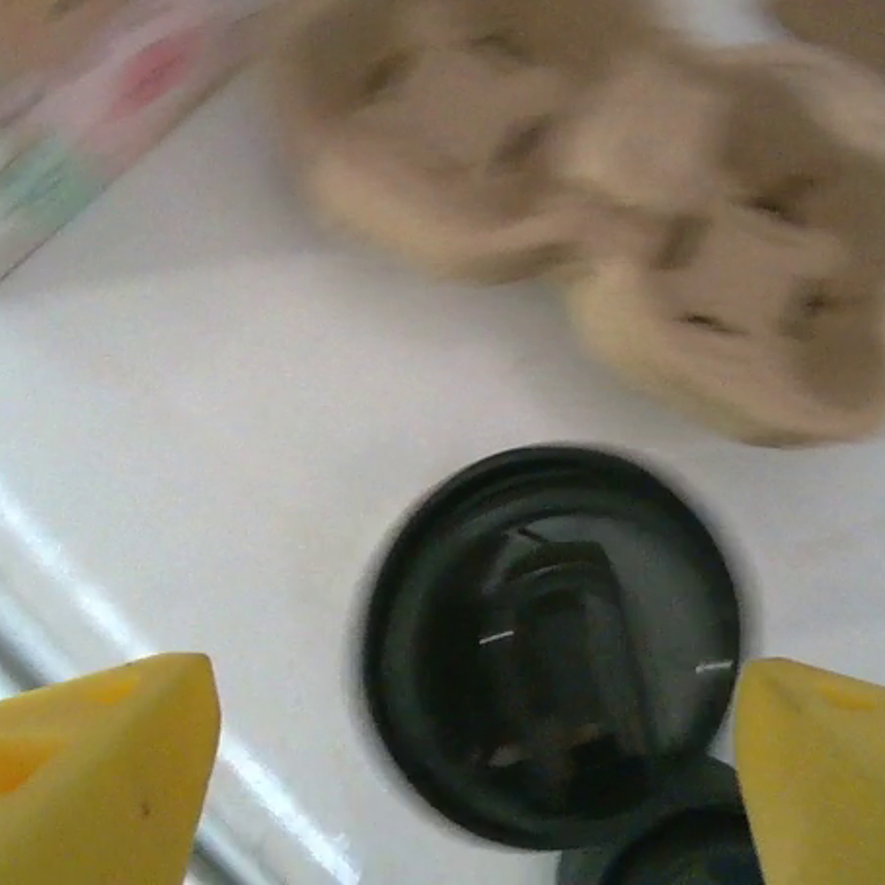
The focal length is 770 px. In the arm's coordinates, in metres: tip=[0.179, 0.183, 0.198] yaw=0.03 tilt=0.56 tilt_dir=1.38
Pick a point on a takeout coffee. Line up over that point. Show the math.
Takeout coffee: pixel (552, 640)
Going straight down, the gripper lands at: (430, 604)
Gap right in the picture ≈ 0.025 m
Gap up in the picture ≈ -0.007 m
Picture right, in the arm's axes = (cos(yaw), sin(yaw)) = (cos(0.03), sin(0.03)) = (1.000, 0.030)
Picture up, in the arm's axes = (-sin(yaw), cos(yaw)) = (-0.030, 1.000)
Move = gap right × picture right + gap up × picture up = 0.025 × (1.000, 0.030) + (-0.007) × (-0.030, 1.000) = (0.025, -0.006) m
Goal = tip + move = (0.179, 0.183) + (0.025, -0.006) = (0.204, 0.177) m
Distance to move = √(0.025² + (-0.006)²) = 0.026 m
Lined up already (within 0.02 m)? 0.026 ≥ 0.02, so no
